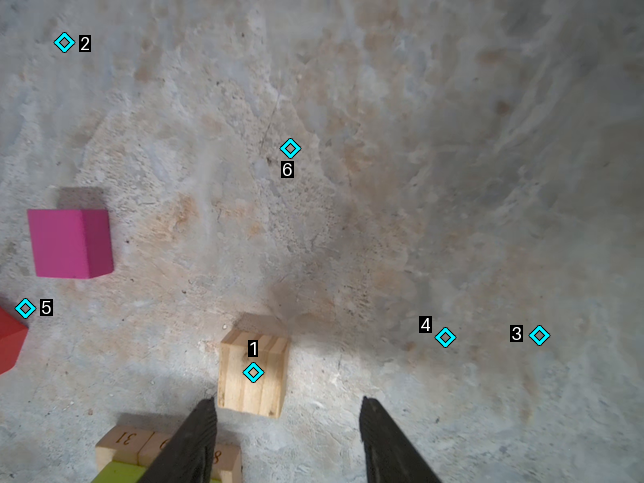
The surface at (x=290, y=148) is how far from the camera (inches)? 4.6
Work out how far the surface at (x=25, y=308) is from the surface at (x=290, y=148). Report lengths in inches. 6.6
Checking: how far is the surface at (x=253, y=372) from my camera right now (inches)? 4.4
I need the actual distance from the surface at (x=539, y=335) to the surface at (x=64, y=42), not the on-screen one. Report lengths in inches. 9.5
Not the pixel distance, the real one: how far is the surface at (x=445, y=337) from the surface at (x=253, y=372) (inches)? 3.3
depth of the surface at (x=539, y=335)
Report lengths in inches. 4.8
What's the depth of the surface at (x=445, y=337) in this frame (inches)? 4.8
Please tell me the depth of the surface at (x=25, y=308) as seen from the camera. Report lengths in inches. 5.1
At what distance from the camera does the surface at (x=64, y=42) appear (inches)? 4.5
